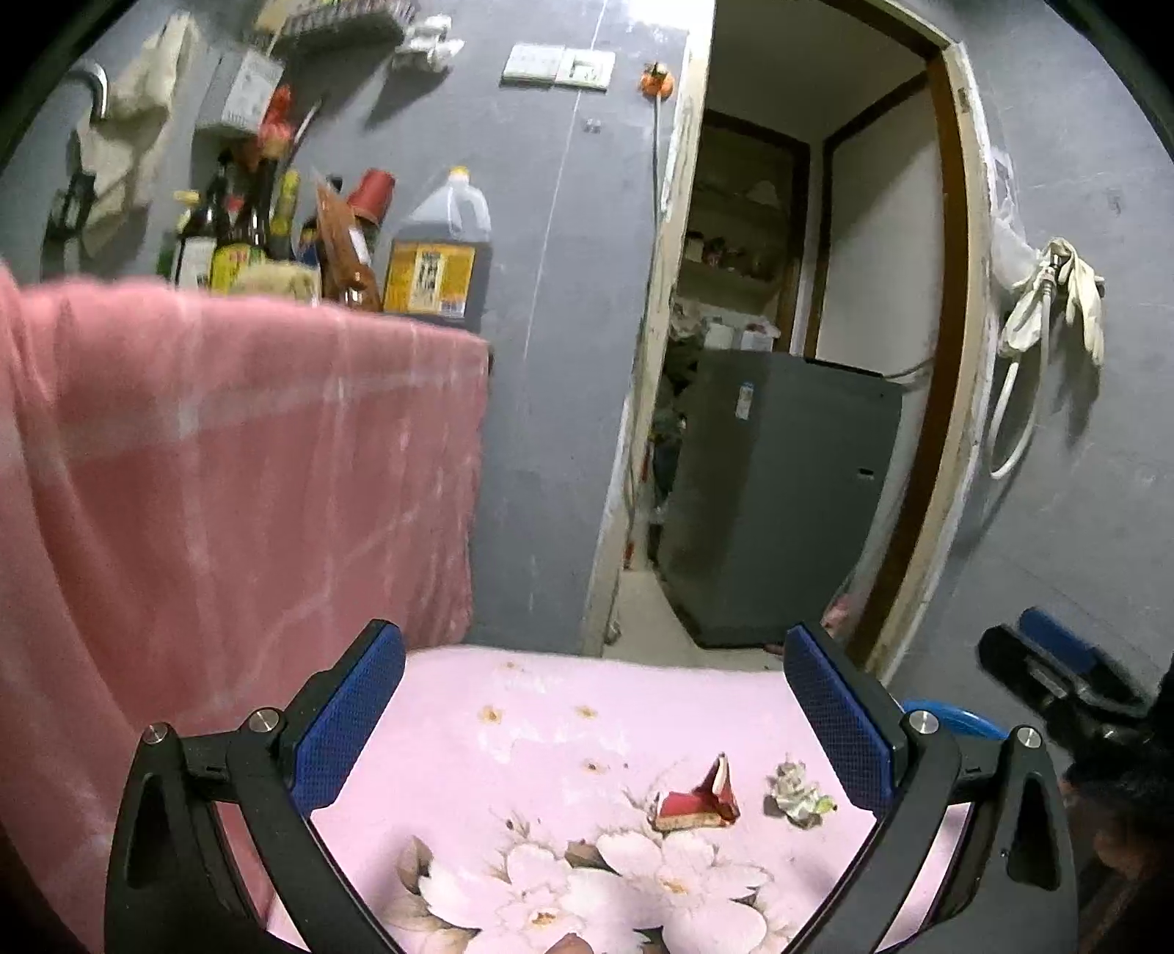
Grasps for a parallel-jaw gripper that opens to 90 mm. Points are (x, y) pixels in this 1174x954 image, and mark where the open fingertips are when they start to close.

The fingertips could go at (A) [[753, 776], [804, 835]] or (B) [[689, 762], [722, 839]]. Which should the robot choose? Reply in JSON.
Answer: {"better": "B", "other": "misses"}

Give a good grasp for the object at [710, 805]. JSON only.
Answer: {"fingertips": [[694, 773], [710, 826]]}

